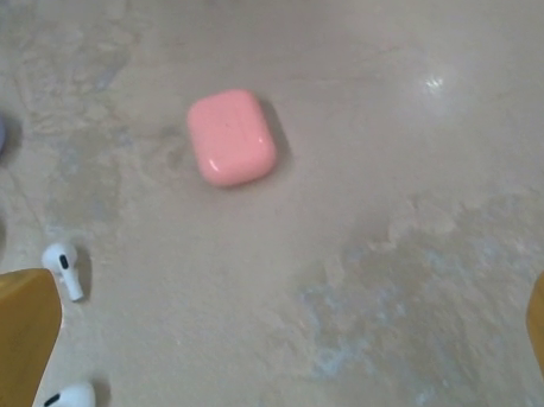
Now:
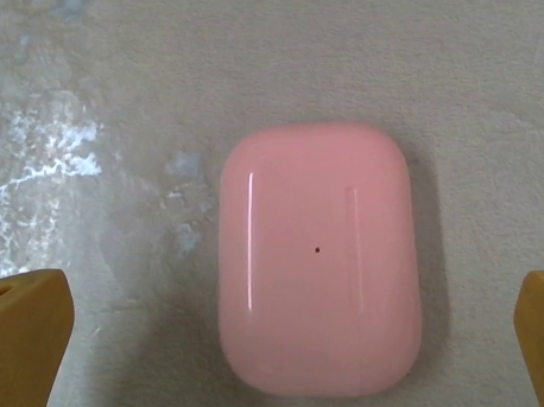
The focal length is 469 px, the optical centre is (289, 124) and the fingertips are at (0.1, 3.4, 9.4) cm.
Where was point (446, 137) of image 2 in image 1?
[274, 93]
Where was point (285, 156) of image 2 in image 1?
[209, 102]
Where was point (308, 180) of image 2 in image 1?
[219, 107]
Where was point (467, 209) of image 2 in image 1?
[289, 115]
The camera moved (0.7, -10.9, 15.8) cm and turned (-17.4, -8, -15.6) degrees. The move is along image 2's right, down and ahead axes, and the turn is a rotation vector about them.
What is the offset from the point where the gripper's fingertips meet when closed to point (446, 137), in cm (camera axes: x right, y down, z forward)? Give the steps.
Match in image 1: (274, 93)
Lens distortion: small
Corrected for the turn = (274, 93) rotated by (17.4, 8, 15.6) degrees = (371, -51)
Disparity in y = -51 - 137 = -188 px
Pixels from centre = -51 - 124 = -175 px
Depth = (focal length * move down - pixels from centre * move ahead) / disparity = (469 * (-10.9) - (-175) * 15.8) / (-188) = (-5112.1 - (-2765)) / (-188) = -2347.1 / (-188) = 12.5 cm
Right of the camera = (x - centre x) * depth / focal length = (446 - 289) * 12.5 / 469 = 4.2 cm
Down from the camera = (y - centre y) * depth / focal length = (137 - 124) * 12.5 / 469 = 0.3 cm
Offset = (right, down, depth) - fingertips = (4.2, 0.3, 12.5) - (0.1, 3.4, 9.4) = (4.1, -3.1, 3.1) cm
If I closed now, would that point be between the fingertips? no
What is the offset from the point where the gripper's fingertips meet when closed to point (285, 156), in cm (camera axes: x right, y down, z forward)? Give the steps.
Match in image 1: (209, 102)
Lens distortion: small
Corrected for the turn = (209, 102) rotated by (17.4, 8, 15.6) degrees = (301, -58)
Disparity in y = -58 - 156 = -214 px
Pixels from centre = -58 - 124 = -182 px
Depth = (focal length * move down - pixels from centre * move ahead) / disparity = (469 * (-10.9) - (-182) * 15.8) / (-214) = (-5112.1 - (-2875.6)) / (-214) = -2236.5 / (-214) = 10.5 cm
Right of the camera = (x - centre x) * depth / focal length = (285 - 289) * 10.5 / 469 = -0.1 cm
Down from the camera = (y - centre y) * depth / focal length = (156 - 124) * 10.5 / 469 = 0.7 cm
Offset = (right, down, depth) - fingertips = (-0.1, 0.7, 10.5) - (0.1, 3.4, 9.4) = (-0.2, -2.7, 1.1) cm
If I closed now, would that point be between the fingertips? no
